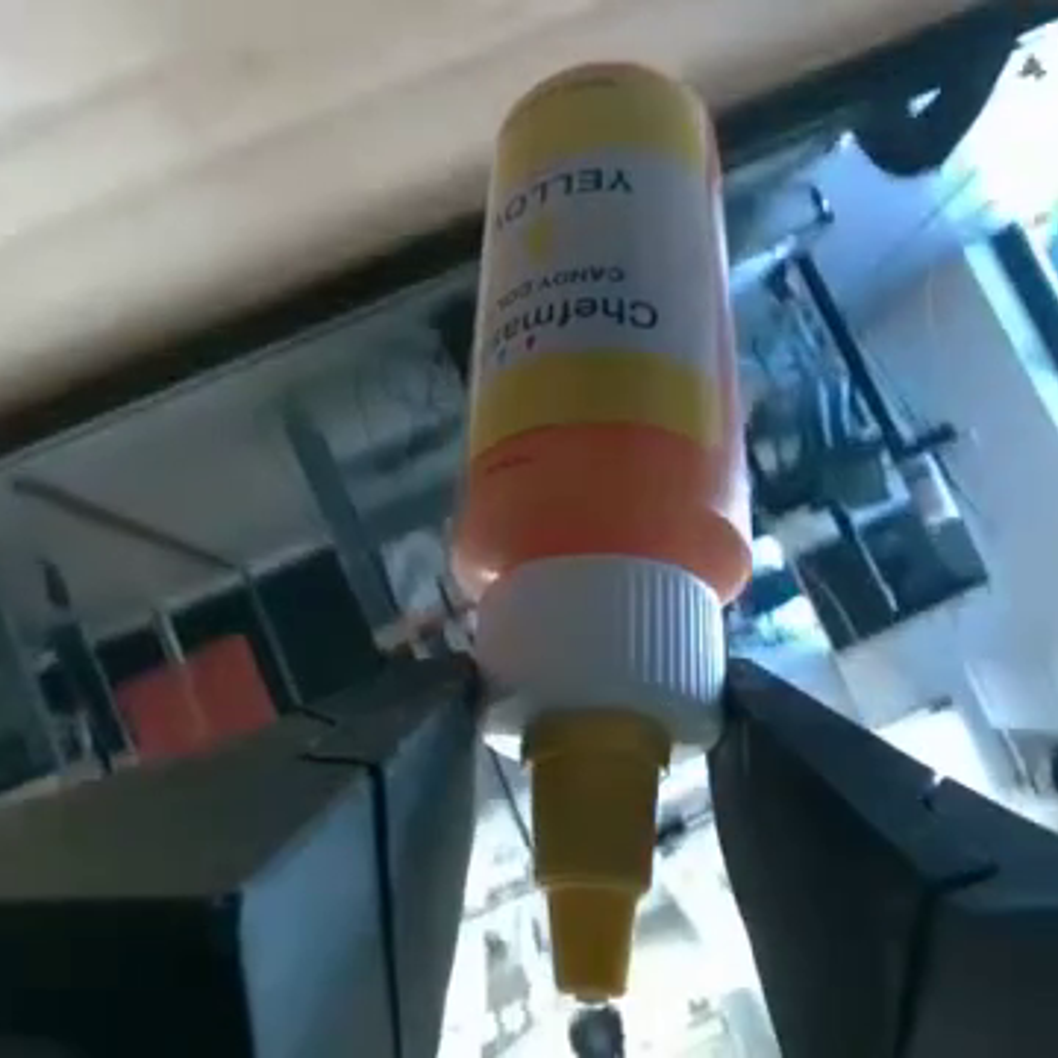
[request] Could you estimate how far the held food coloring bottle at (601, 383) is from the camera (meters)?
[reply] 0.107 meters
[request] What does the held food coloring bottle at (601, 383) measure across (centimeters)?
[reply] 3.3 centimeters
